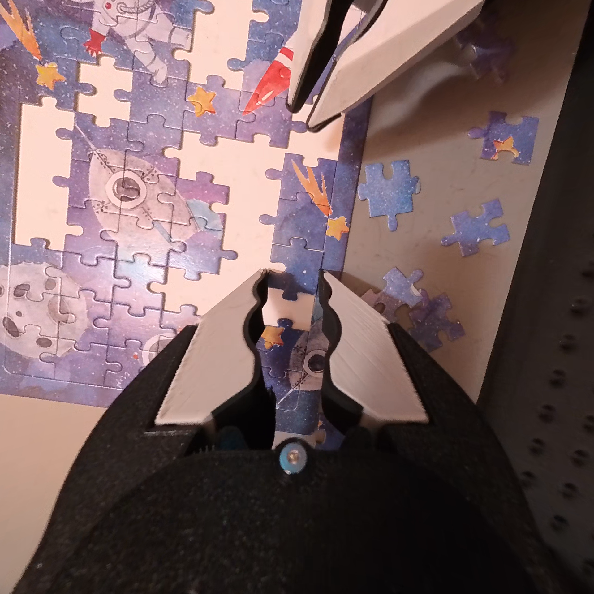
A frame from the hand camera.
The camera sees the point at (289, 527) at a depth of 1.7 inches.
The depth of the point at (392, 317) is 6.3 inches.
The range from the camera to the point at (347, 410) is 2.7 inches.
Going straight from the point at (317, 170) to the point at (370, 300) covers 3.4 inches.
Relative to the camera, the point at (445, 96) sits at a depth of 5.9 inches.
The point at (370, 300) has a depth from the camera of 6.3 inches.
A string stretched from the point at (392, 317) to the point at (167, 234) would measure 5.9 inches.
